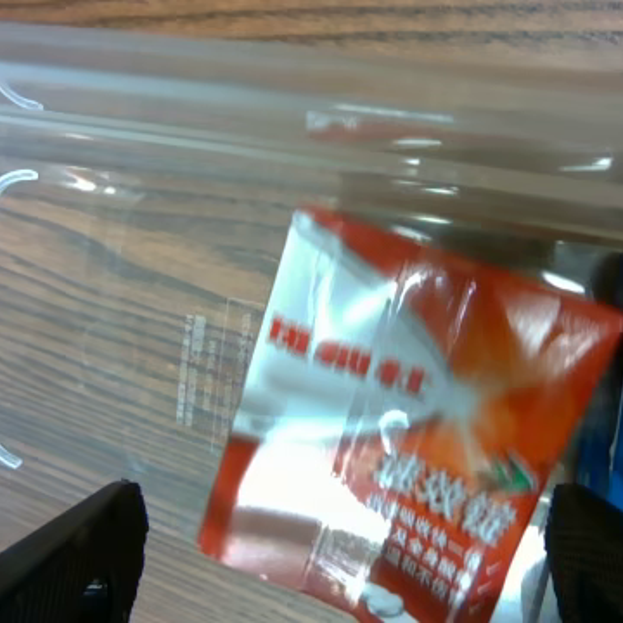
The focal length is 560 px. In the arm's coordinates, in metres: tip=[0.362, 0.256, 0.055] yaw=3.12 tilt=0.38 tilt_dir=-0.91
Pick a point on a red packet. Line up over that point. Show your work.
Red packet: pixel (430, 364)
Going straight down, the gripper lands at: (362, 465)
Offset right in the picture ≈ 0.013 m
Offset up in the picture ≈ 0.021 m
Picture right, in the arm's axes = (cos(yaw), sin(yaw)) = (cos(3.12), sin(3.12)) = (-1.000, 0.022)
Picture up, in the arm's axes = (-sin(yaw), cos(yaw)) = (-0.022, -1.000)
Move = offset right × picture right + offset up × picture up = 0.013 × (-1.000, 0.022) + 0.021 × (-0.022, -1.000) = (-0.013, -0.021) m
Goal = tip + move = (0.362, 0.256) + (-0.013, -0.021) = (0.349, 0.235) m
Distance to move = √((-0.013)² + (-0.021)²) = 0.025 m
Lined up to begin with (within 0.02 m)? 0.025 ≥ 0.02, so no
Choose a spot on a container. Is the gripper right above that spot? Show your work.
Container: pixel (52, 175)
Going straight down, the gripper lands at: (362, 465)
Offset right in the picture ≈ -0.109 m
Offset up in the picture ≈ 0.065 m
Picture right, in the arm's axes = (cos(yaw), sin(yaw)) = (cos(3.12), sin(3.12)) = (-1.000, 0.022)
Picture up, in the arm's axes = (-sin(yaw), cos(yaw)) = (-0.022, -1.000)
Move = offset right × picture right + offset up × picture up = -0.109 × (-1.000, 0.022) + 0.065 × (-0.022, -1.000) = (0.108, -0.067) m
Goal = tip + move = (0.362, 0.256) + (0.108, -0.067) = (0.470, 0.189) m
Distance to move = √(0.108² + (-0.067)²) = 0.127 m
Lined up (within 0.02 m)? 0.127 ≥ 0.02, so no
